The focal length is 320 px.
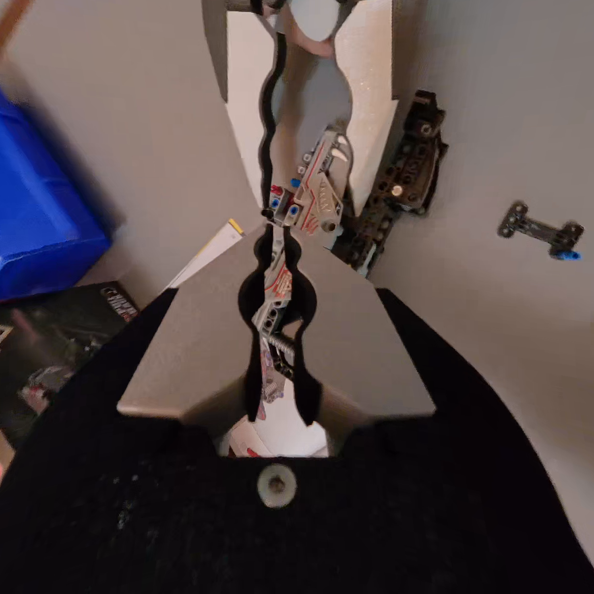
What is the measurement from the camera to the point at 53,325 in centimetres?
22.6

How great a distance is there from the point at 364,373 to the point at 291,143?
0.712ft

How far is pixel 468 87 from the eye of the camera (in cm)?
20.8

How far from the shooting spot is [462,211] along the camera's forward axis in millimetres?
224

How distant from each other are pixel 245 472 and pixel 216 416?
0.017 m

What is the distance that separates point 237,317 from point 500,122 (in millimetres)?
225

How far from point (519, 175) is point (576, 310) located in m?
0.094

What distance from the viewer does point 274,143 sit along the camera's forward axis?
0.803ft

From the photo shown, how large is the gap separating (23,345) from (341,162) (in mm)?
230

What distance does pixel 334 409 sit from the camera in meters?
0.072

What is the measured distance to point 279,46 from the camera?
0.145 m

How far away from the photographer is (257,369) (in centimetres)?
7.7

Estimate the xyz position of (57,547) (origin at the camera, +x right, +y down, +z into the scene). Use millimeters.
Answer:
(-33, 33, 46)

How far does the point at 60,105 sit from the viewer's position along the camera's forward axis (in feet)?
0.935

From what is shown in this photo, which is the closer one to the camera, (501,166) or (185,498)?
(185,498)

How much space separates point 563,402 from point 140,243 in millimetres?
348

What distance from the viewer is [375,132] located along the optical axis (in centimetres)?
15.4

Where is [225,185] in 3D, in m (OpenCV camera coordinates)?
(-0.062, -0.095, 0.261)

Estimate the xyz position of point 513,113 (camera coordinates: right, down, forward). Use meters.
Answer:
(0.138, -0.119, 0.205)

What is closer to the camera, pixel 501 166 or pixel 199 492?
pixel 199 492
